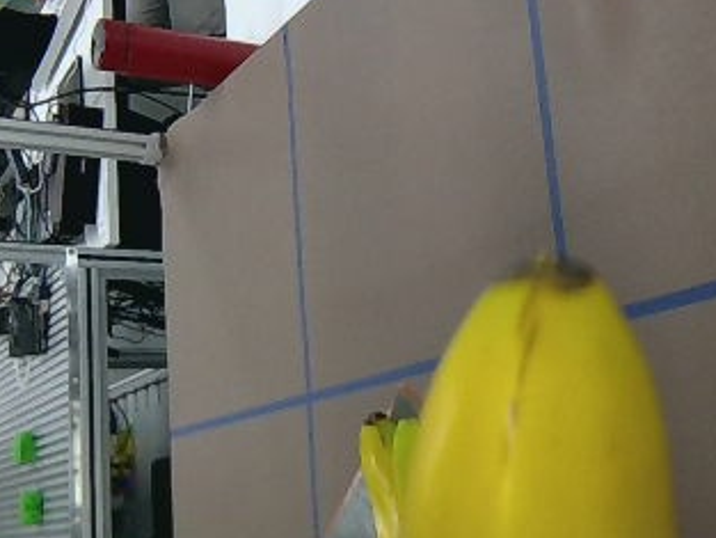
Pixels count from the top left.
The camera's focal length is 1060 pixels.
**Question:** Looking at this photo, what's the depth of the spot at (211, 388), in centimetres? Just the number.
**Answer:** 130.0

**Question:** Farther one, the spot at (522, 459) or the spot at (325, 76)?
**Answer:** spot at (325, 76)

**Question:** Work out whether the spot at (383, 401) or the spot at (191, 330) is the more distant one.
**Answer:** spot at (191, 330)

